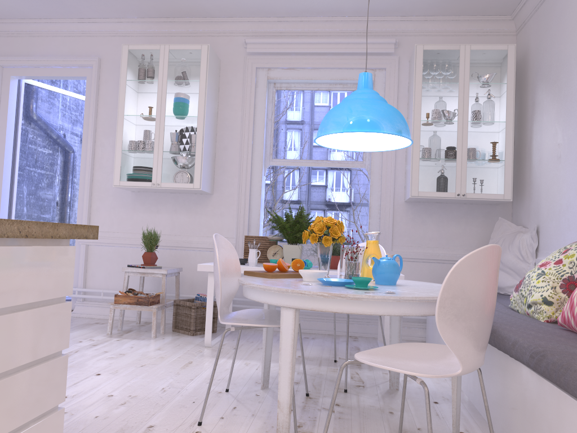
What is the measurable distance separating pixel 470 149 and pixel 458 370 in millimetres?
2871

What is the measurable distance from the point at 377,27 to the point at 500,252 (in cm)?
358

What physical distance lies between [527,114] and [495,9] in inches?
39.3

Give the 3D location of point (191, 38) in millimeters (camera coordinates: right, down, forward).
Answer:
(-952, -1747, 4896)

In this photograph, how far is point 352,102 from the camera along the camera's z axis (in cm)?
273

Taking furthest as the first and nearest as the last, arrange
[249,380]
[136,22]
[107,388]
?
[136,22] > [249,380] > [107,388]

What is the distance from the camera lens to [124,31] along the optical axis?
497 centimetres

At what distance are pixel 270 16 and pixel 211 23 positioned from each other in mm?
593

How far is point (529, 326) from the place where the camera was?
90.8 inches

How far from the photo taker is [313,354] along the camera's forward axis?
368 cm

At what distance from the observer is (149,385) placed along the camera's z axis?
2.73m

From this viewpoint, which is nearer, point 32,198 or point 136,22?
point 136,22

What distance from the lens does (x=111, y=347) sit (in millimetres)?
3608

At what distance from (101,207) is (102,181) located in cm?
25

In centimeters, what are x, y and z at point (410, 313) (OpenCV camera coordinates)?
(48, 38, 196)

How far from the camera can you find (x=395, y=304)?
1.95 metres

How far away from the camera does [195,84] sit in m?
4.45

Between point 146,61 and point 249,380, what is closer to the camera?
point 249,380

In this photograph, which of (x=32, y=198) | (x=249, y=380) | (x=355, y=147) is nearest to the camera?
(x=249, y=380)

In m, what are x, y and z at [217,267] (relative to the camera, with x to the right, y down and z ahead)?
(-0.32, 0.23, 2.26)

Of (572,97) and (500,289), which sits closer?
(572,97)

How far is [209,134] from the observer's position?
4574 millimetres

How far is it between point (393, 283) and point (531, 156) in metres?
2.30
